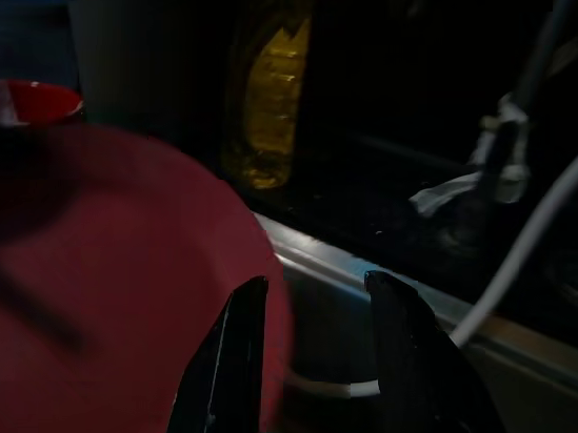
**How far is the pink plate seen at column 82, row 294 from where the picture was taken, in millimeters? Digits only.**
214

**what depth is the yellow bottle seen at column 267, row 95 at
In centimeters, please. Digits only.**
36.4

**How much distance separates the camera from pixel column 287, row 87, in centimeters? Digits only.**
35.3

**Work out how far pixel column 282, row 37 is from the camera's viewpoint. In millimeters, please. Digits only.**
344

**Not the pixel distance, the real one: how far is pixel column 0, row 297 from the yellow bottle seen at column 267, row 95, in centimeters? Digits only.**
25.1

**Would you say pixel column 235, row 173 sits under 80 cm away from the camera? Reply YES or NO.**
YES

